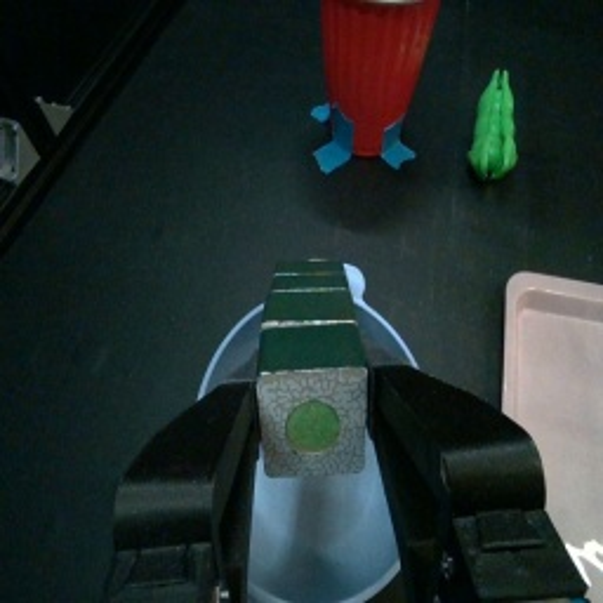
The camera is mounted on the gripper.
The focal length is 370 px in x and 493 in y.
Please tell me the depth of point (526, 111) as seen from the camera.
About 35.6 cm
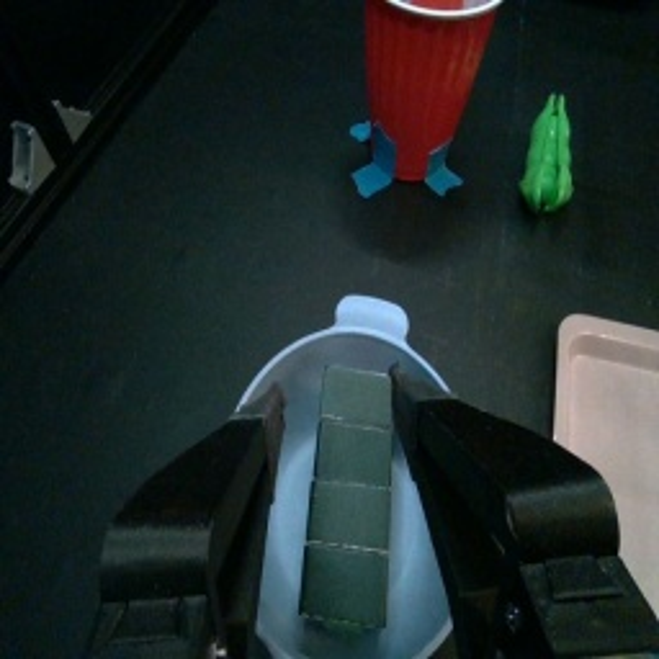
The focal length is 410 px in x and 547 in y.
Please tell me the depth of point (189, 171) as seen from the camera.
About 35.0 cm
